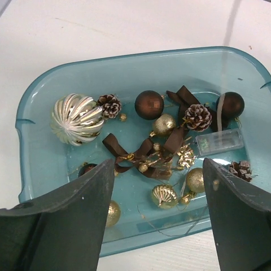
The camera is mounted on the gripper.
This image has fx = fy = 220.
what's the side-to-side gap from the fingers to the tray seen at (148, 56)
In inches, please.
0.7 inches left

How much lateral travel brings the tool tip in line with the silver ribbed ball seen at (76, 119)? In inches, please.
4.4 inches left

